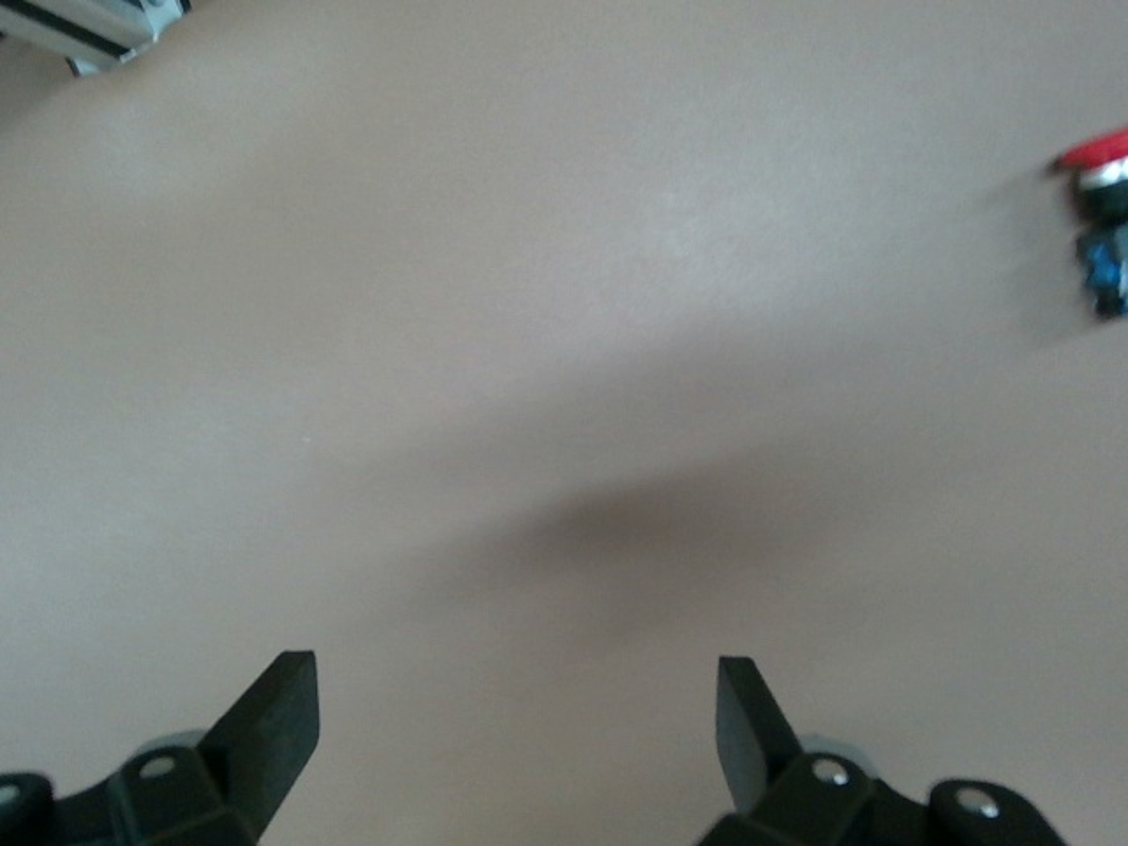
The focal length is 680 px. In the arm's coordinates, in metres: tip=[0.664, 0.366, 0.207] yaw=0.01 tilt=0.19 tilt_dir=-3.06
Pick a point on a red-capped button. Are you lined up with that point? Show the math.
Red-capped button: at (1098, 150)
Going straight down, the gripper lands at: (618, 486)
Error right in the image ~ 0.207 m
Error up in the image ~ 0.154 m
Image right, in the arm's axes = (cos(yaw), sin(yaw)) = (cos(0.01), sin(0.01)) = (1.000, 0.010)
Image up, in the arm's axes = (-sin(yaw), cos(yaw)) = (-0.010, 1.000)
Move = error right * image right + error up * image up = 0.207 * (1.000, 0.010) + 0.154 * (-0.010, 1.000) = (0.205, 0.156) m
New position = tip + move = (0.664, 0.366) + (0.205, 0.156) = (0.869, 0.522) m
Length of the move = sqrt(0.205**2 + 0.156**2) = 0.258 m
Lined up (within 0.02 m)? 0.258 >= 0.02, so no
